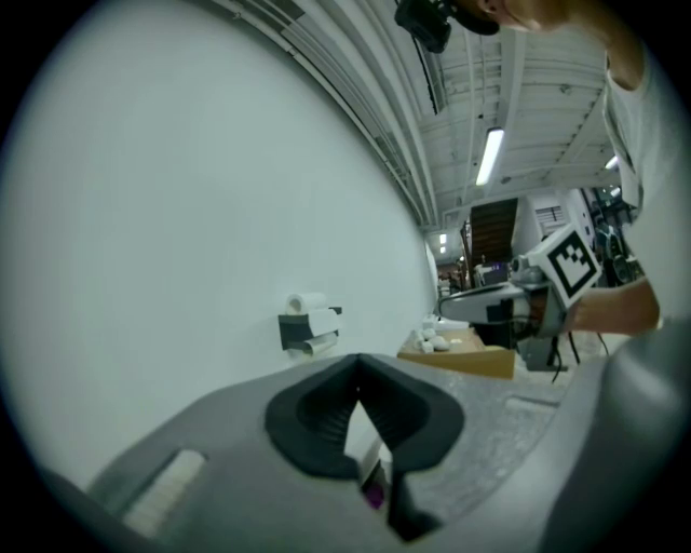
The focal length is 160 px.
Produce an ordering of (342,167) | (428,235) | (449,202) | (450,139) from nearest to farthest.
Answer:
(342,167), (450,139), (449,202), (428,235)

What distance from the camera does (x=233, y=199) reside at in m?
0.334

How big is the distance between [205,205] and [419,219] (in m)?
3.577

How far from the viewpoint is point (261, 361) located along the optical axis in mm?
341

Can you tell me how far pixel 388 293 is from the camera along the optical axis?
115.2 centimetres

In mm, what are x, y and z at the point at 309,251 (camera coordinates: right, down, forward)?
(-133, -83, 547)

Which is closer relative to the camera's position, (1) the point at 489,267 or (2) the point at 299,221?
(2) the point at 299,221

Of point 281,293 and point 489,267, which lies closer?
point 281,293

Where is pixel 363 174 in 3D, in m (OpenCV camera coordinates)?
(0.117, -0.765, 1.116)

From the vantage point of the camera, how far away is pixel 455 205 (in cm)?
285.9

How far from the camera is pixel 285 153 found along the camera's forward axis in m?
0.492

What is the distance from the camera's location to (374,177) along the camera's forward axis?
4.340 feet

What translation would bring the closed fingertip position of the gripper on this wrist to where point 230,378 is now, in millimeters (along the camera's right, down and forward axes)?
(-260, 169, 160)

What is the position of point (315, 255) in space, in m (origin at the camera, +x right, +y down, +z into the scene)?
(-0.114, -0.070, 0.569)

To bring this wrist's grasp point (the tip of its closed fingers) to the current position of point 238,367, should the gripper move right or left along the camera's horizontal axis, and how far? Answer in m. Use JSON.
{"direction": "left", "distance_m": 0.250}

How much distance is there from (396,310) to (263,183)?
1.209 meters

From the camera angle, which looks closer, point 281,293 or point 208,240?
point 208,240

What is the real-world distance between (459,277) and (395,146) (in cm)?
521.7

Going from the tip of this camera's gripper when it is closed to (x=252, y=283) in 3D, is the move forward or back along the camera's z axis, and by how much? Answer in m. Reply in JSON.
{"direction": "forward", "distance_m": 0.248}

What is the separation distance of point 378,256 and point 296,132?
2.776 ft

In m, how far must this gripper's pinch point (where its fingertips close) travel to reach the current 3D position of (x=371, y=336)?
0.798

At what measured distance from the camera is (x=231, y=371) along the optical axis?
277 millimetres

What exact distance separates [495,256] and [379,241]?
13.108 feet

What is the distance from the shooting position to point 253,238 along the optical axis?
37.4 centimetres

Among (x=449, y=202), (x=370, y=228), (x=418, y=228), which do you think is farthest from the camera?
(x=418, y=228)

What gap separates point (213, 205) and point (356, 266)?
63.9 cm

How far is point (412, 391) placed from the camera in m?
0.063
